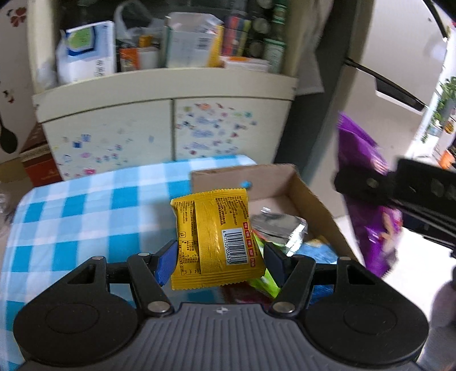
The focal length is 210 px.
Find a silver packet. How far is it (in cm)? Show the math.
Location: (281, 228)
Endpoints: (255, 214), (303, 242)
Span in the image = √((303 − 255)² + (242 − 214)²) = 56 px
Actual span ≈ 8.2 cm
Distance from the camera = focal length × actual span ÷ span in the image = 210 × 8.2 ÷ 56 = 30.7 cm
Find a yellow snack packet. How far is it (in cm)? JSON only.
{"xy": [212, 237], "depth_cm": 14.2}
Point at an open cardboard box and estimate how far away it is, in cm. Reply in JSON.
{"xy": [311, 197], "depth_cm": 33.1}
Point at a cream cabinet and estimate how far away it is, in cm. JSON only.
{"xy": [160, 125], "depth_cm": 37.9}
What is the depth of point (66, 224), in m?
0.302
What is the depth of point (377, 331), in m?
0.040
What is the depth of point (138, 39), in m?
0.309
